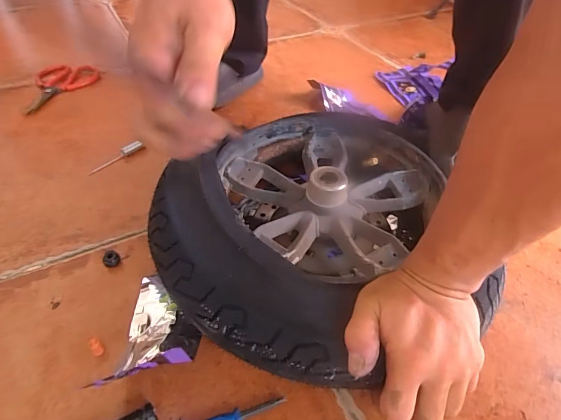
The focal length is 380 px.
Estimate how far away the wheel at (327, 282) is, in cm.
41.9
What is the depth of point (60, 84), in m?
0.731
